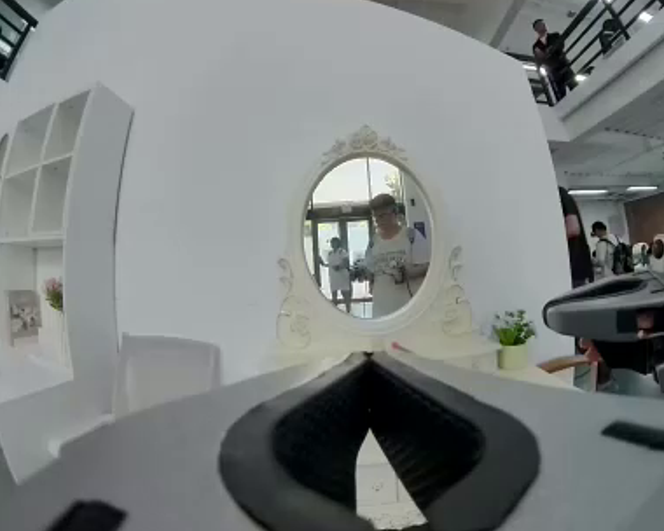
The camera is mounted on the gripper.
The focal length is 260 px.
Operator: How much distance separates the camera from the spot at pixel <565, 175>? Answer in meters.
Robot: 3.368
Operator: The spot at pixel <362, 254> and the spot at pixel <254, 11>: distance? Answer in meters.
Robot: 1.323
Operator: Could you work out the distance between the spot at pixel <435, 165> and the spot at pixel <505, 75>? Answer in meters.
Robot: 0.656
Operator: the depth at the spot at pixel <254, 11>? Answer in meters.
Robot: 0.949
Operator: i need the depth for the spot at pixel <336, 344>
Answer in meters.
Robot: 0.888
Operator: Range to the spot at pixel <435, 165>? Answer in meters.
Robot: 0.864
